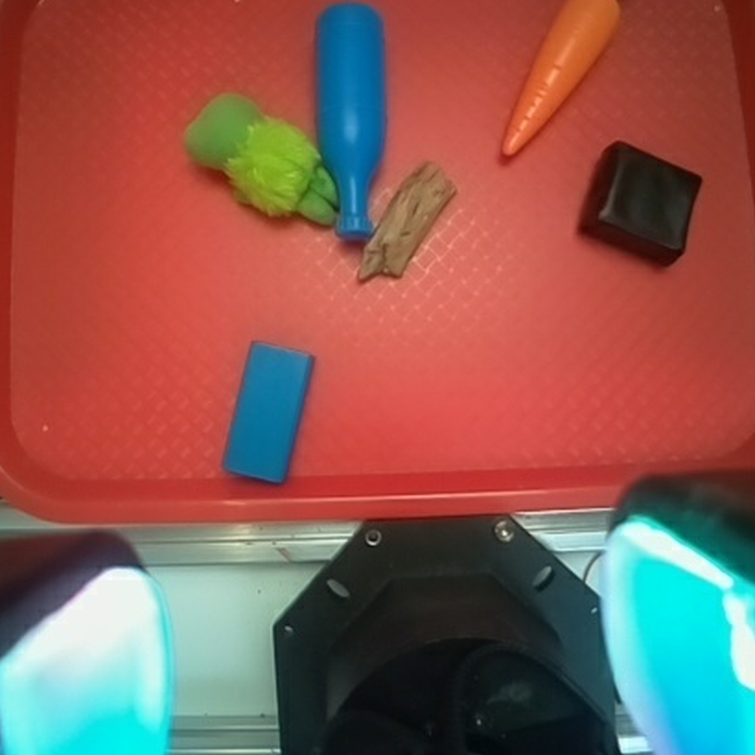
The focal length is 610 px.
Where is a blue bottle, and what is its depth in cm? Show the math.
Location: (352, 107)
Opposite edges: (351, 2), (351, 240)
Size in pixels = 240 - 2 = 238 px
True size: about 10.9 cm
Depth = focal length * true size / size in pixels = 610 * 10.9 / 238 = 27.9 cm
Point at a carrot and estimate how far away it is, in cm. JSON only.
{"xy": [568, 54], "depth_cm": 27.9}
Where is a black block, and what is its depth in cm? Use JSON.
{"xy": [641, 203], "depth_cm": 26.9}
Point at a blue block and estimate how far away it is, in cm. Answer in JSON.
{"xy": [269, 413], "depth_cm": 26.5}
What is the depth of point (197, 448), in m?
0.276
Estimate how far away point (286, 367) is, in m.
0.266
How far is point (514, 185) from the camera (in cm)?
28.9
